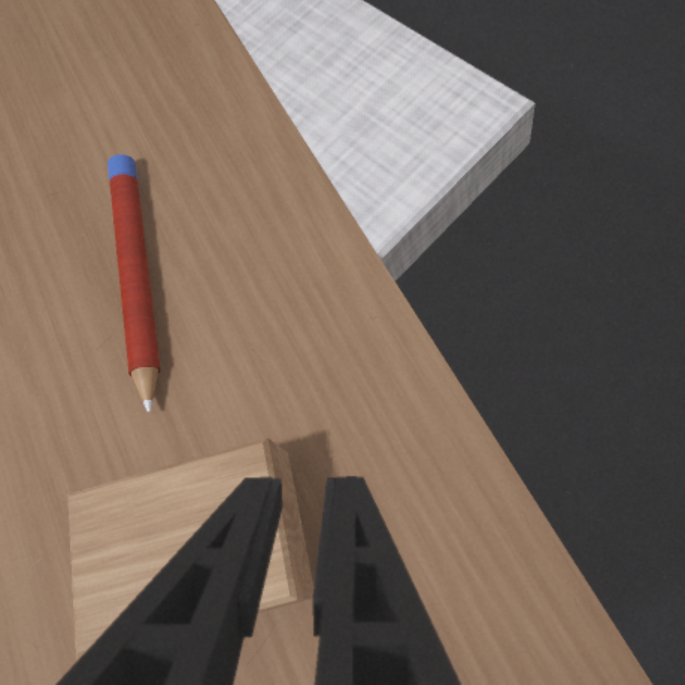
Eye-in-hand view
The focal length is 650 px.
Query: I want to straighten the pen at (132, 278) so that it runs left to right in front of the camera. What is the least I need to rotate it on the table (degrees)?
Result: 77
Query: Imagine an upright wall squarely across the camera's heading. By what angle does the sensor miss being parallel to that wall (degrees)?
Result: 67
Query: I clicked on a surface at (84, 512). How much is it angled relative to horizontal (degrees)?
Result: 0
